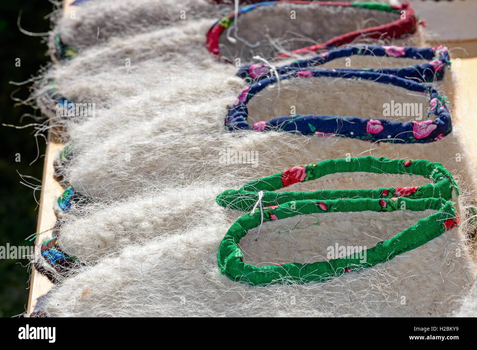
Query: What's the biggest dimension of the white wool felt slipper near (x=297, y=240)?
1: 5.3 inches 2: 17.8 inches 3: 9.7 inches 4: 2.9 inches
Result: 3
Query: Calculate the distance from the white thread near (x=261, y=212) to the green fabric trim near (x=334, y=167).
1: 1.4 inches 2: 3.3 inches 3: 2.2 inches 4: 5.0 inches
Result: 3
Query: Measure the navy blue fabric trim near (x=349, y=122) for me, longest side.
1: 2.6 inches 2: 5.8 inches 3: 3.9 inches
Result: 2
